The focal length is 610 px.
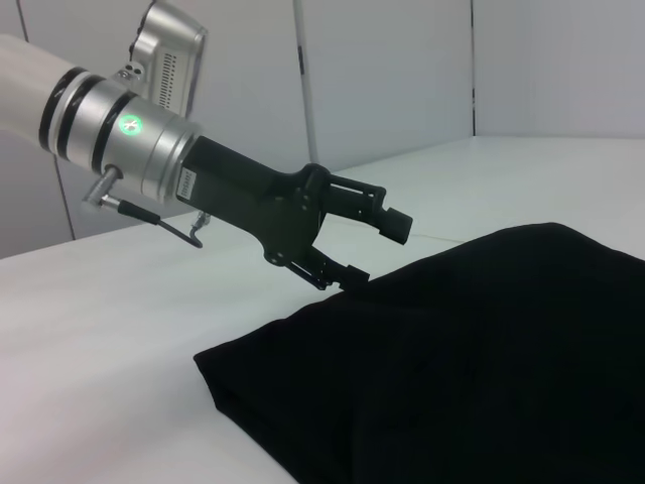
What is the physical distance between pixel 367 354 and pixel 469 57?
0.963 meters

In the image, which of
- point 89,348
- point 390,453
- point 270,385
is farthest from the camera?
point 89,348

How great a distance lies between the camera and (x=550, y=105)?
1.123 metres

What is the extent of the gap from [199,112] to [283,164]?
0.573ft

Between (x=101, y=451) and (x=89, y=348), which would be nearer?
(x=101, y=451)

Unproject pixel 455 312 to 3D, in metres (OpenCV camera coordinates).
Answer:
(0.091, 0.049, 0.437)

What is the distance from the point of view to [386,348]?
1.303 feet

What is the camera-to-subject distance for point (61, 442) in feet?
1.101

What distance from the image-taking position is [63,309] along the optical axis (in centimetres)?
54.3

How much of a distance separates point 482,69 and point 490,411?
1010mm

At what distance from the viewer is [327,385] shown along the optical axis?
1.176 feet

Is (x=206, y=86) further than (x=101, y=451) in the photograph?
Yes

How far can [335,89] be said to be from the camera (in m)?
1.068

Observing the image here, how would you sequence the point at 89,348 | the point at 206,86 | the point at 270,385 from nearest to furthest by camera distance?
the point at 270,385 < the point at 89,348 < the point at 206,86

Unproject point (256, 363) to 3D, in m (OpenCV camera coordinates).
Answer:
(-0.046, 0.078, 0.394)

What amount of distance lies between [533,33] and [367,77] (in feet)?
1.012

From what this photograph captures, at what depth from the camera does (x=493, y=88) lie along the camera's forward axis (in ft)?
3.940

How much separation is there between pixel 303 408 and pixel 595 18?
36.98 inches

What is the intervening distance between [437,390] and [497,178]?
0.584m

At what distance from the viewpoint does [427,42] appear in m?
1.148

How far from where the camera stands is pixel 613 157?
2.974ft

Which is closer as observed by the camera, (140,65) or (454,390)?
(454,390)

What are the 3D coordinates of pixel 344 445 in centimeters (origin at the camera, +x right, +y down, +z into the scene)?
(0.8, 9.9, 30.1)
